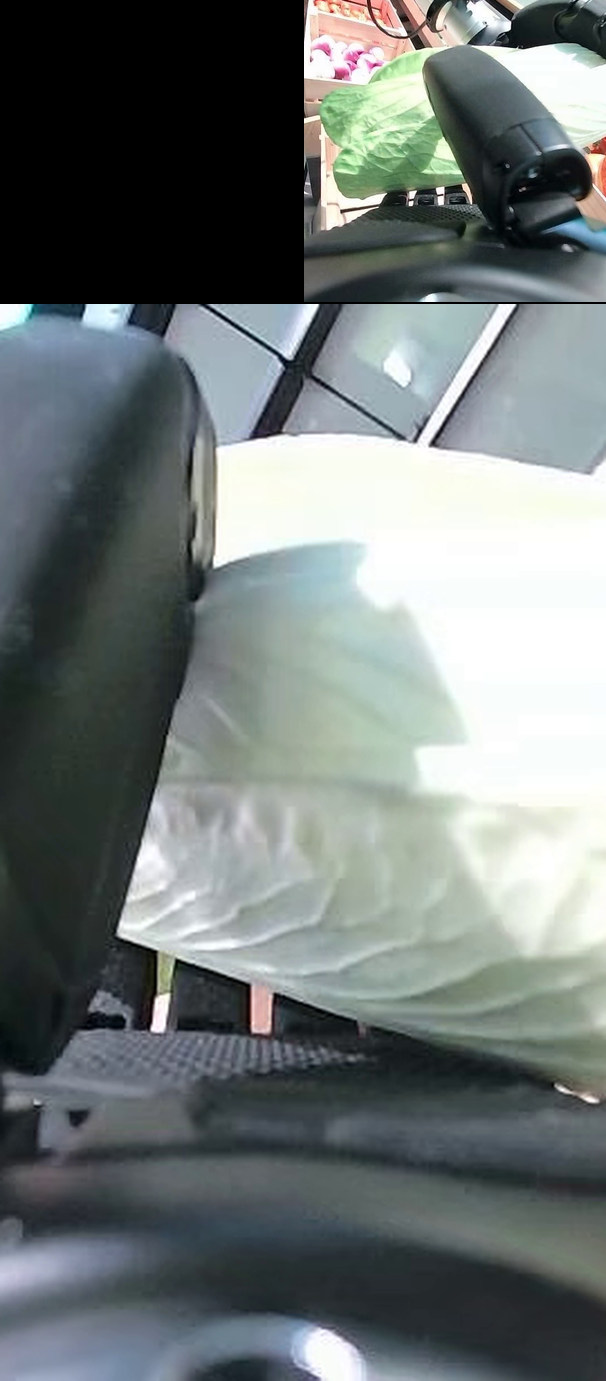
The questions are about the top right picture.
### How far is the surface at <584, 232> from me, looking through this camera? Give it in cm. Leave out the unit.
5.4

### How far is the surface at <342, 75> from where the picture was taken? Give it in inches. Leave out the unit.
25.3

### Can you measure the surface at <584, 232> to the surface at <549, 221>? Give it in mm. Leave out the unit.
9

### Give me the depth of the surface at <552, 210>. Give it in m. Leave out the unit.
0.054

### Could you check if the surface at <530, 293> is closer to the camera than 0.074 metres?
yes

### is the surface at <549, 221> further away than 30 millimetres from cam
yes

